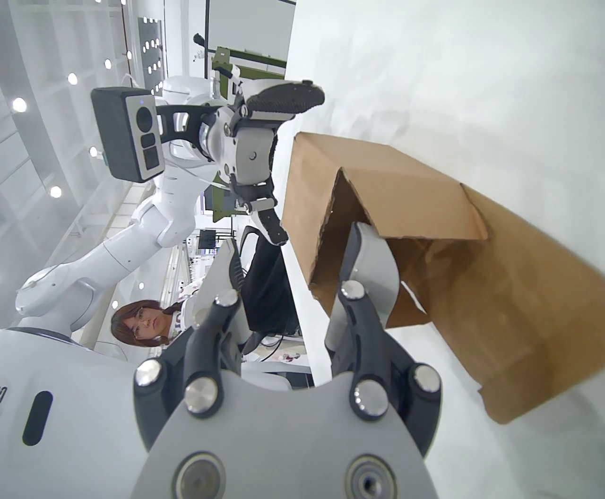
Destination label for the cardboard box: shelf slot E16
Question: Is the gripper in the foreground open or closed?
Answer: It is open.

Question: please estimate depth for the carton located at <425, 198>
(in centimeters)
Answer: 11.2 cm.

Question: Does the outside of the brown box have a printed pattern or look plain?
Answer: The brown box looks plain, with no printed pattern visible.

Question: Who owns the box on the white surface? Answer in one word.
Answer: Unknown

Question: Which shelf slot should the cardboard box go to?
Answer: The cardboard box should go to shelf slot E16.

